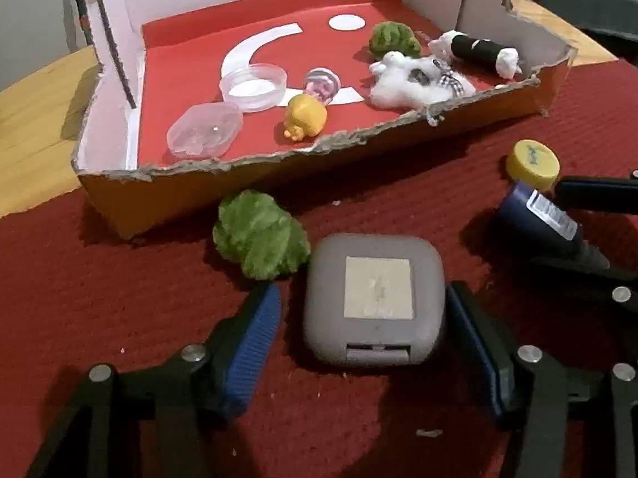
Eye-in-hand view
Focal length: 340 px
The width of the grey case @ (339, 340) is 1.8 inches.
The distance between the lens and the fuzzy green pompom @ (389, 35) is 8.7 inches.
The distance from the camera to the grey case @ (339, 340) is 3.9 inches.
